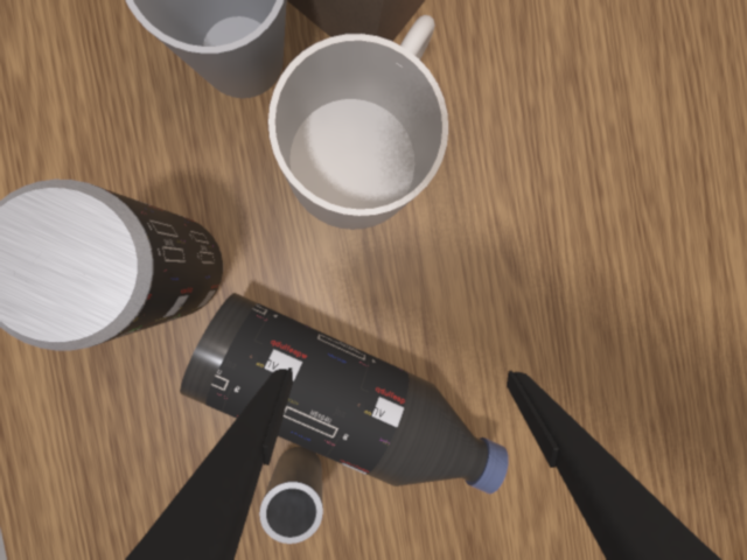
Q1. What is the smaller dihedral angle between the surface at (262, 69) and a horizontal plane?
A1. 82°.

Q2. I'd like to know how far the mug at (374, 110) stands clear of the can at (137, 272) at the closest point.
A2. 58 millimeters.

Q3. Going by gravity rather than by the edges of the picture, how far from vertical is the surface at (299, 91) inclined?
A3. 0°.

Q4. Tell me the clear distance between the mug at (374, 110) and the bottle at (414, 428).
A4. 63 millimeters.

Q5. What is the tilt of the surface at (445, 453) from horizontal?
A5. 28°.

